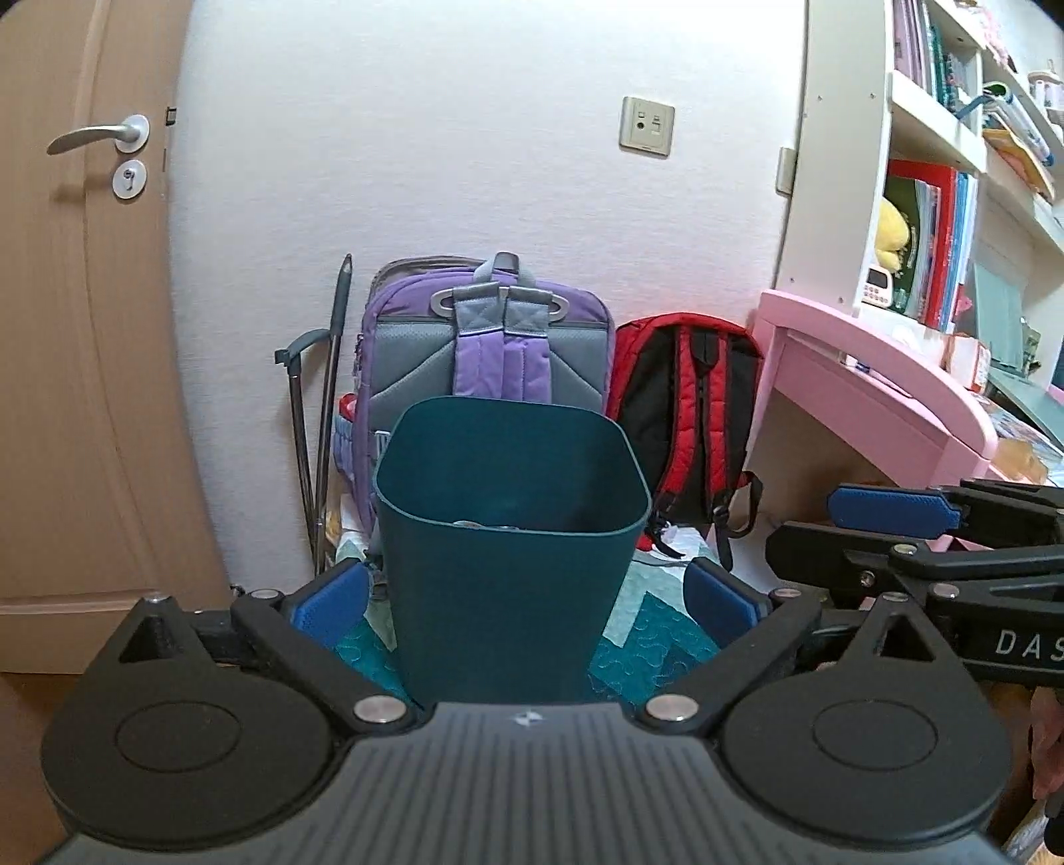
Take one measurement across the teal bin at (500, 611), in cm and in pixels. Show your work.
Real size ≈ 19.4 cm
Edges: (383, 552), (633, 547)
Size in the image = √((633 - 383)² + (552 - 547)²) = 250 px
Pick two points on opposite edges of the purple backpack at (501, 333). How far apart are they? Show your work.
Real size ≈ 30.5 cm
Edges: (354, 409), (586, 291)
Size in the image = √((586 - 354)² + (409 - 291)²) = 260 px
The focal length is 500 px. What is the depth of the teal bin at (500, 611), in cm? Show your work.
Depth = focal length · real size / size in the image = 500 · 19.4 / 250 = 38.8 cm
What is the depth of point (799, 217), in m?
0.692
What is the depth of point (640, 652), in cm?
59.8
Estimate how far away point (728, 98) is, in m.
0.619
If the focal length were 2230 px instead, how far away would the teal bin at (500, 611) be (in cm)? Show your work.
Depth = focal length · real size / size in the image = 2230 · 19.4 / 250 = 173.0 cm
